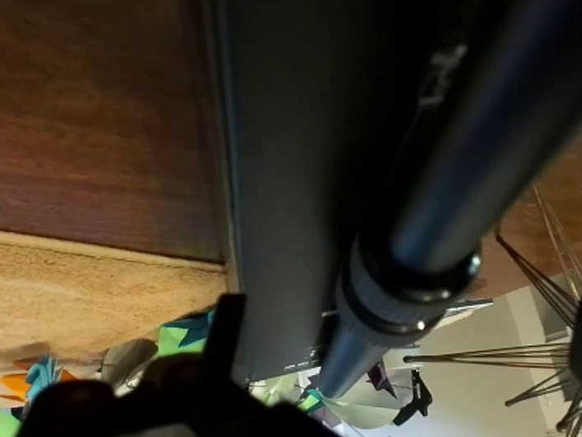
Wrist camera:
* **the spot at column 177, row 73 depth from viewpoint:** 20.7 centimeters
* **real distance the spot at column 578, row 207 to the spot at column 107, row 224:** 30.2 centimeters
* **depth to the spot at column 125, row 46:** 19.1 centimeters
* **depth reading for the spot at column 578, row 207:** 40.5 centimeters
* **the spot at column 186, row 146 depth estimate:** 25.0 centimeters
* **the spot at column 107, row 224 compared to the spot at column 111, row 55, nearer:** the spot at column 111, row 55
